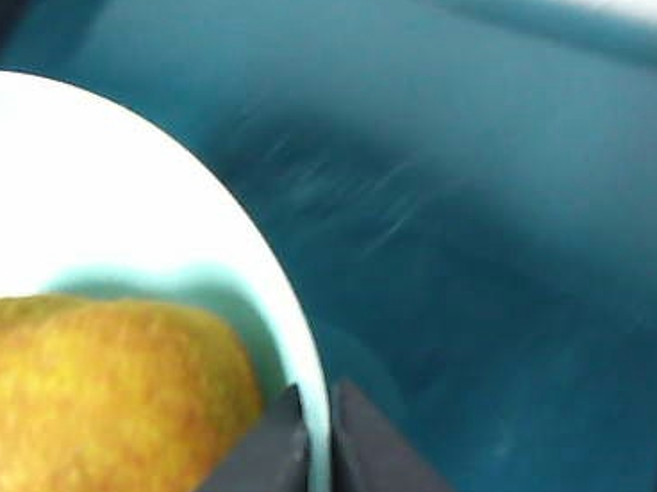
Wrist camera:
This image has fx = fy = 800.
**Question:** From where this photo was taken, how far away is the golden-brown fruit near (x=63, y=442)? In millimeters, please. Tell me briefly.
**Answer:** The depth of the golden-brown fruit near (x=63, y=442) is 120 mm.

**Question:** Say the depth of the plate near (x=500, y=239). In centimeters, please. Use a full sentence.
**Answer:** The z-distance from the camera to the plate near (x=500, y=239) is 23.7 cm.

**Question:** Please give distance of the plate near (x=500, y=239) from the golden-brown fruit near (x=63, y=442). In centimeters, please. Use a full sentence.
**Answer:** The golden-brown fruit near (x=63, y=442) lies at a distance from the plate near (x=500, y=239) of about 15.0 cm.

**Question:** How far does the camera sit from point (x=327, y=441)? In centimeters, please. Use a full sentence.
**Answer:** From where the picture was taken, point (x=327, y=441) is about 10.8 cm away.

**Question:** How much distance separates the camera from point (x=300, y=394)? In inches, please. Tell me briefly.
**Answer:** Point (x=300, y=394) appears at a camera distance of 4.6 in.

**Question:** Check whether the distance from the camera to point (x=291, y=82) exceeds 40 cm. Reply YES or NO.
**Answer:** NO.

